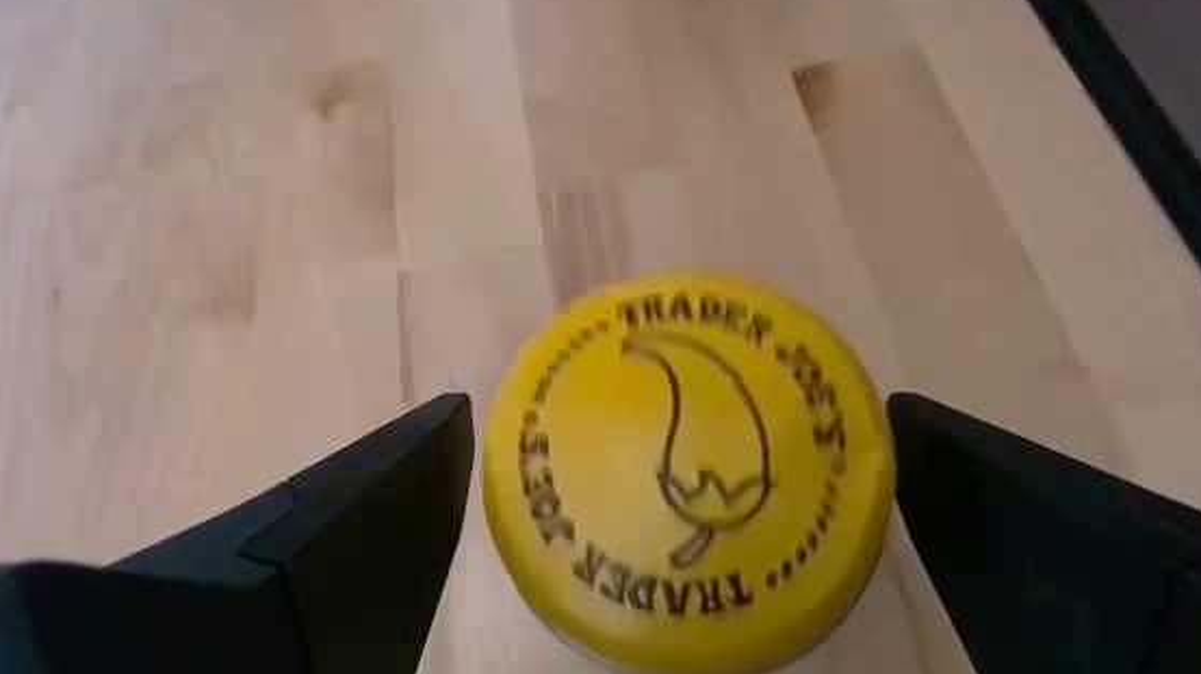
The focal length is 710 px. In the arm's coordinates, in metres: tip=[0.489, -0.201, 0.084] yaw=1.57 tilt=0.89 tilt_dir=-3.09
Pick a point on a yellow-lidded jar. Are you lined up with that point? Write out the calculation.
Yellow-lidded jar: pixel (686, 473)
Where the gripper would land if lowered vertically: (675, 435)
Error right in the picture ≈ 0.000 m
Error up in the picture ≈ -0.015 m
Picture right, in the arm's axes = (cos(yaw), sin(yaw)) = (cos(1.57), sin(1.57)) = (0.001, 1.000)
Picture up, in the arm's axes = (-sin(yaw), cos(yaw)) = (-1.000, 0.001)
Move = error right × picture right + error up × picture up = 0.000 × (0.001, 1.000) + (-0.015) × (-1.000, 0.001) = (0.015, 0.000) m
Target = tip + move = (0.489, -0.201) + (0.015, 0.000) = (0.504, -0.201) m
Distance to move = √(0.015² + 0.000²) = 0.015 m
Lined up (within 0.02 m)? 0.015 < 0.02, so yes
